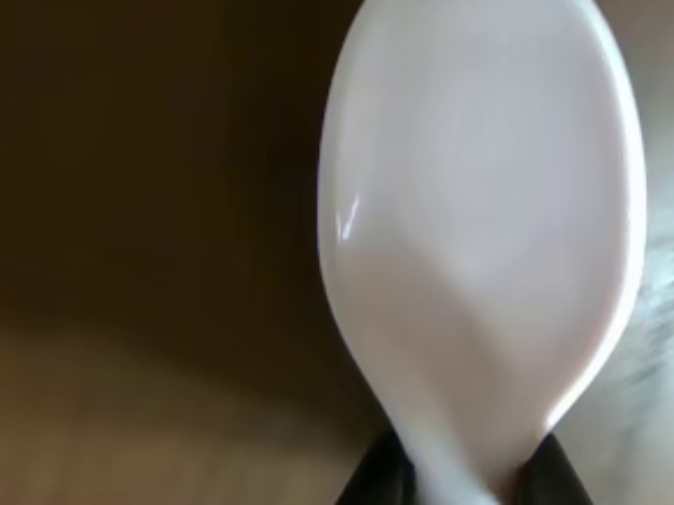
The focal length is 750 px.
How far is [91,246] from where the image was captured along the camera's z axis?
0.312ft

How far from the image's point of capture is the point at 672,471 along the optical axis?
0.330 feet

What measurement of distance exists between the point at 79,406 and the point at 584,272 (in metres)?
0.07

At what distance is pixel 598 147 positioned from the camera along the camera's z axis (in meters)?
0.07

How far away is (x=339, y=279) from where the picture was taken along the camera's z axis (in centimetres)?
8.1

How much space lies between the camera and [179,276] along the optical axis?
0.10 m

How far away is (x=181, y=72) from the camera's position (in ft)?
0.28

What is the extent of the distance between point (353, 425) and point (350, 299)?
1.12 inches

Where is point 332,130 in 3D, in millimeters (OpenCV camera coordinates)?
(0, -12, 77)

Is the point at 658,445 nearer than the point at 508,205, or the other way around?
the point at 508,205

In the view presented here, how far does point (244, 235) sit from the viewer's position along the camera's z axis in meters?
0.09

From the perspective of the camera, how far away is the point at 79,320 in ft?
0.33

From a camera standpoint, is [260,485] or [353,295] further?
[260,485]

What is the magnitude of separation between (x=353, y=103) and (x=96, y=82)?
1.16 inches

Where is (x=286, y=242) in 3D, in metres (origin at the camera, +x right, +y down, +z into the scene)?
(-0.006, -0.001, 0.092)

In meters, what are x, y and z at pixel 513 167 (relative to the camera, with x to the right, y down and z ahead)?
(0.018, -0.008, 0.073)

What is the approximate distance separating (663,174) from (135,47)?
0.196ft

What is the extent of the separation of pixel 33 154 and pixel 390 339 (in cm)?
4.5

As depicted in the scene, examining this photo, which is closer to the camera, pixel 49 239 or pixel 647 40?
pixel 647 40

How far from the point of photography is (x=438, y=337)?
81 millimetres
